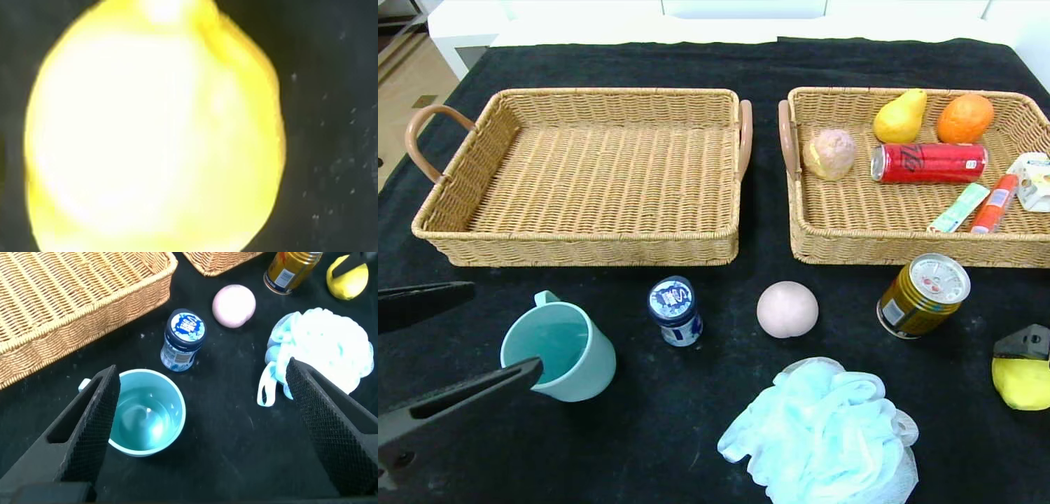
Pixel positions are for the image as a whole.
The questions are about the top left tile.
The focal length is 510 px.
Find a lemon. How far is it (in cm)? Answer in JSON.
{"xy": [155, 138], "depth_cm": 9.7}
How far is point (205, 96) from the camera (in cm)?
9.7
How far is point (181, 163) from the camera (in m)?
0.10
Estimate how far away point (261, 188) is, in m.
0.11
